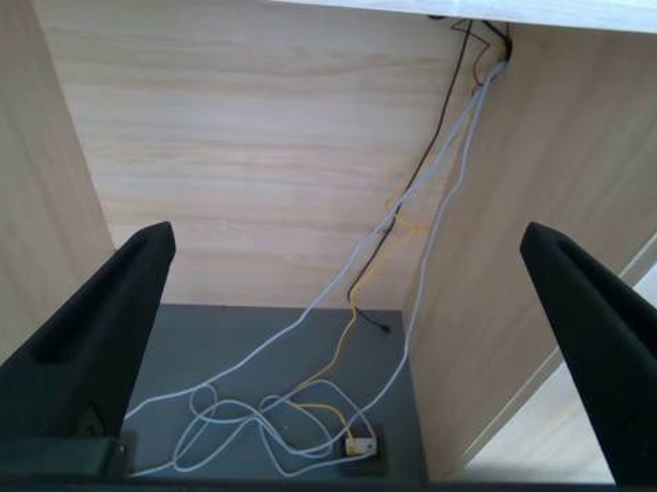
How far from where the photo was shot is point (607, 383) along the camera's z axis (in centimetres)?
9.1

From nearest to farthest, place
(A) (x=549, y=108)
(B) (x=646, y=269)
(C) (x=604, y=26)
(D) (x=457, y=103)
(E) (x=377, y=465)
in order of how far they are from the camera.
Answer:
(C) (x=604, y=26), (B) (x=646, y=269), (A) (x=549, y=108), (D) (x=457, y=103), (E) (x=377, y=465)

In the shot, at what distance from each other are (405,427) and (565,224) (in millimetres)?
648

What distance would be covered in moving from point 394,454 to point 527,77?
0.78 metres

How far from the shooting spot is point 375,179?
94.0 centimetres

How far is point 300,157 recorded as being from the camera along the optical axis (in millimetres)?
900

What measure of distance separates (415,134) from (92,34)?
0.57 m

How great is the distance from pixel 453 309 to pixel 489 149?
307 mm

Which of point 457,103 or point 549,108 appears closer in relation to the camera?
point 549,108

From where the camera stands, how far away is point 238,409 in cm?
103.1

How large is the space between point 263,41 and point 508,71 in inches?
15.31

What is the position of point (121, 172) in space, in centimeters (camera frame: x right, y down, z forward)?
(-40.8, -14.2, 90.7)

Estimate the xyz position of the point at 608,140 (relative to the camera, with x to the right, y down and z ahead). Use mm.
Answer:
(305, -115, 515)

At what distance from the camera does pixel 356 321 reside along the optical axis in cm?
119.5

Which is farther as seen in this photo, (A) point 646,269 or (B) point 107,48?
(B) point 107,48

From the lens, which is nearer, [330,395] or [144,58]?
[144,58]

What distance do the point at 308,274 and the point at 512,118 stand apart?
589 mm

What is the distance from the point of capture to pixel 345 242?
105.9cm

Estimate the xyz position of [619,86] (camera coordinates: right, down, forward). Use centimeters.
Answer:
(31.1, -17.0, 50.6)

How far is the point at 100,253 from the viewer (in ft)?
3.15

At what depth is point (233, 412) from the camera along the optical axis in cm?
102.6

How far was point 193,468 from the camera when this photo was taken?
95.9cm

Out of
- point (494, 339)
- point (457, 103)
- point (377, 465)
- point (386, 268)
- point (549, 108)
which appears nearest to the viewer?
point (549, 108)
